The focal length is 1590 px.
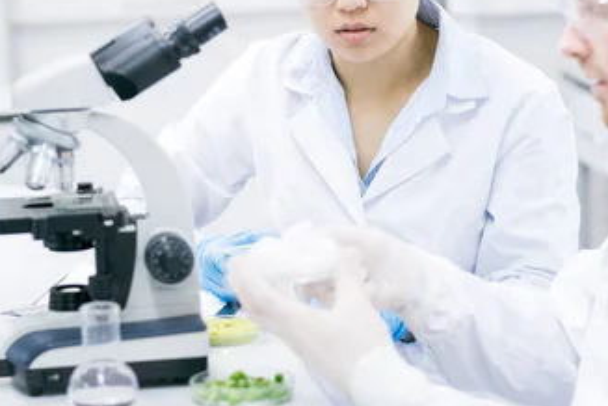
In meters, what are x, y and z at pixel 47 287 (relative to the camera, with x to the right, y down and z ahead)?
(-0.37, 0.12, 2.31)

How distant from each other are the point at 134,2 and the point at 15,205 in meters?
2.53

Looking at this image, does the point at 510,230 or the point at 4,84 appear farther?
the point at 4,84

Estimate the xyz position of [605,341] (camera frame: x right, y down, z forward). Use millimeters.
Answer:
(309, 142, 1636)

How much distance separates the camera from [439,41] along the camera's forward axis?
2.42 m

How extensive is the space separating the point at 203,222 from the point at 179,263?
71 centimetres

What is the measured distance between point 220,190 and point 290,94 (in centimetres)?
22

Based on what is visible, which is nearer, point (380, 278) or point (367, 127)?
point (380, 278)

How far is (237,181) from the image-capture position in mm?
2621

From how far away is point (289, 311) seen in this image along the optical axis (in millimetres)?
1720

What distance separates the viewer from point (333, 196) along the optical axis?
2.41 meters

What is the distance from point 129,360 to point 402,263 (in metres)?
0.35

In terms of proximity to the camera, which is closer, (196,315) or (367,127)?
(196,315)

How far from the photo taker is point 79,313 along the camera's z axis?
1.89 metres

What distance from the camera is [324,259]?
1.81 meters

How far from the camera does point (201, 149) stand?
8.44 ft

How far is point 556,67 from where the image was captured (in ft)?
14.1

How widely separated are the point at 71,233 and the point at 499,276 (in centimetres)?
68

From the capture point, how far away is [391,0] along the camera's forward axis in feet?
7.62

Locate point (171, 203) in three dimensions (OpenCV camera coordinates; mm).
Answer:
(-160, 1, 1934)

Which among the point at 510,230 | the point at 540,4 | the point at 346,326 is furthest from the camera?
the point at 540,4

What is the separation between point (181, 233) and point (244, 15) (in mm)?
2606

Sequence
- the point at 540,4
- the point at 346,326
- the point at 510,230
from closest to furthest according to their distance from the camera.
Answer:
the point at 346,326, the point at 510,230, the point at 540,4
